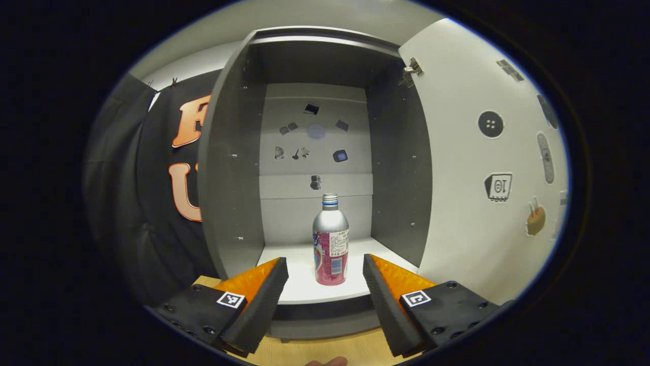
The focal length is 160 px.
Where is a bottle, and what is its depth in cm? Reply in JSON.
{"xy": [330, 227], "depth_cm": 24.5}
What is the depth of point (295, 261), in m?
0.360
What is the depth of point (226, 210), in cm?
21.0
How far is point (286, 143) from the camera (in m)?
0.472
